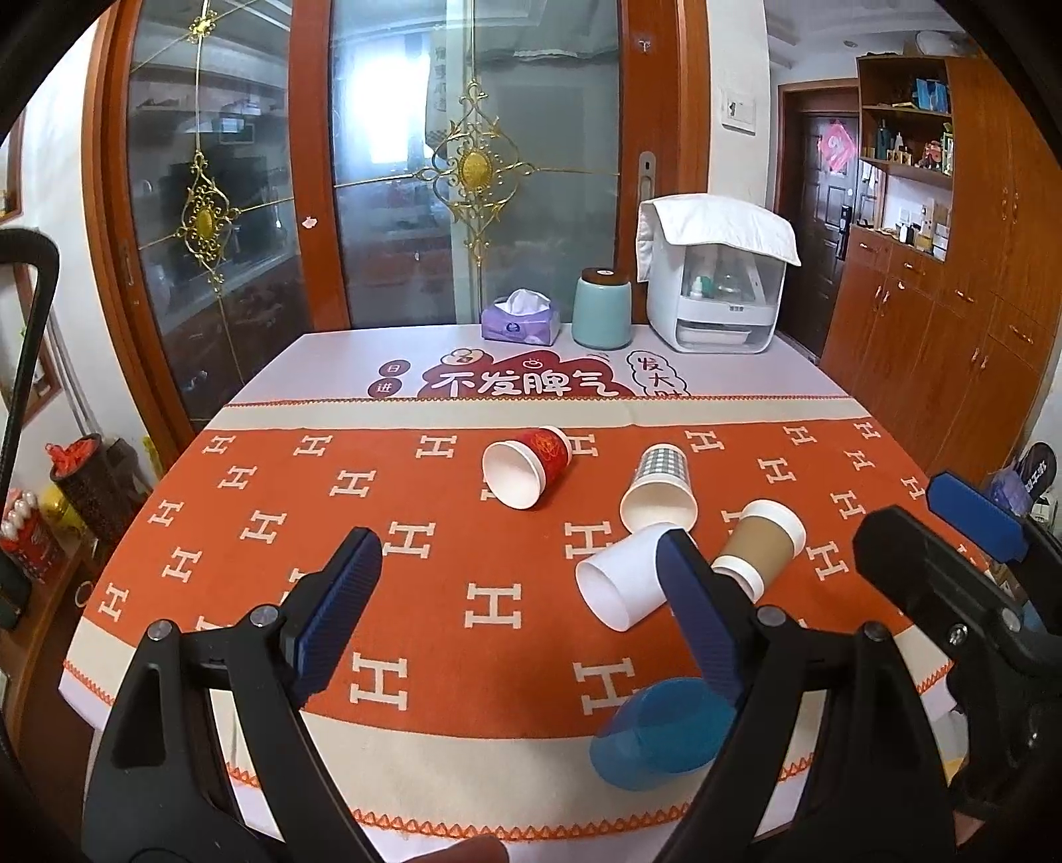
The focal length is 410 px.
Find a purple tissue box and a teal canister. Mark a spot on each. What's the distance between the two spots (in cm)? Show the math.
Purple tissue box: pixel (539, 328), depth ≈ 75.9 cm
Teal canister: pixel (603, 292), depth ≈ 70.1 cm
Gap in the image plane ≈ 12.5 cm
Depth gap = 75.9 − 70.1 = 5.8 cm
Straight-line distance = √(gap in the image plane² + depth gap²) = √(12.5² + 5.8²) = 13.8 cm
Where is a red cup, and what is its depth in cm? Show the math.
Position in the image: (522, 465)
Edges: (487, 485), (572, 451)
Size in pixels = √((572 − 487)² + (485 − 451)²) = 92 px
Real size ≈ 9.8 cm
Distance from the camera = focal length × real size / size in pixels = 410 × 9.8 / 92 = 43.7 cm
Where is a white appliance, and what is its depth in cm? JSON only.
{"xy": [713, 255], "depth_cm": 66.8}
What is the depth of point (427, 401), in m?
0.603
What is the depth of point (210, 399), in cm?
105.3
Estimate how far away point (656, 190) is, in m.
0.748
